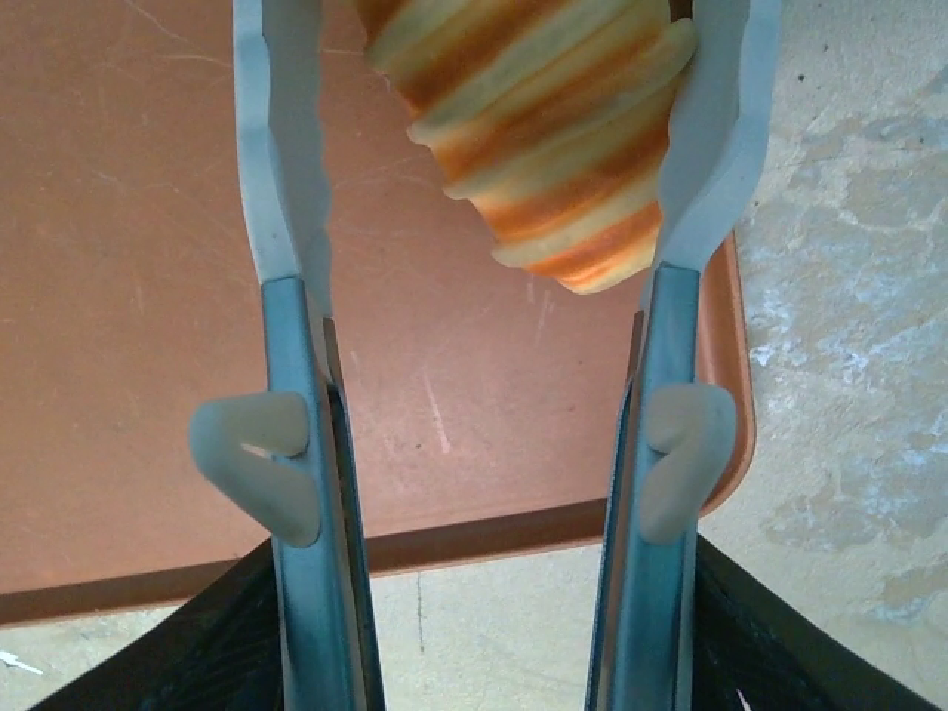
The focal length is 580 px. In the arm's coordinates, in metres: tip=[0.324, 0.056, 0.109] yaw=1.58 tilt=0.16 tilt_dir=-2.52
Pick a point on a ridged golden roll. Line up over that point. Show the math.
Ridged golden roll: at (541, 162)
Spot straight below the gripper: (511, 349)
Offset right in the image ≈ 0.009 m
Offset up in the image ≈ 0.059 m
Image right, in the arm's axes = (cos(yaw), sin(yaw)) = (cos(1.58), sin(1.58)) = (-0.009, 1.000)
Image up, in the arm's axes = (-sin(yaw), cos(yaw)) = (-1.000, -0.009)
Move = offset right × image right + offset up × image up = 0.009 × (-0.009, 1.000) + 0.059 × (-1.000, -0.009) = (-0.059, 0.008) m
Goal = tip + move = (0.324, 0.056) + (-0.059, 0.008) = (0.265, 0.064) m
Length of the move = √((-0.059)² + 0.008²) = 0.060 m
Lined up already (within 0.02 m)? 0.060 ≥ 0.02, so no
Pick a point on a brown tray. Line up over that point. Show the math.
Brown tray: at (134, 295)
Spot straight below the gripper: (511, 349)
Offset right in the image ≈ -0.127 m
Offset up in the image ≈ 0.017 m
Image right, in the arm's axes = (cos(yaw), sin(yaw)) = (cos(1.58), sin(1.58)) = (-0.009, 1.000)
Image up, in the arm's axes = (-sin(yaw), cos(yaw)) = (-1.000, -0.009)
Move = offset right × image right + offset up × image up = -0.127 × (-0.009, 1.000) + 0.017 × (-1.000, -0.009) = (-0.016, -0.127) m
Goal = tip + move = (0.324, 0.056) + (-0.016, -0.127) = (0.308, -0.071) m
Length of the move = √((-0.016)² + (-0.127)²) = 0.128 m
Lined up already (within 0.02 m)? 0.128 ≥ 0.02, so no
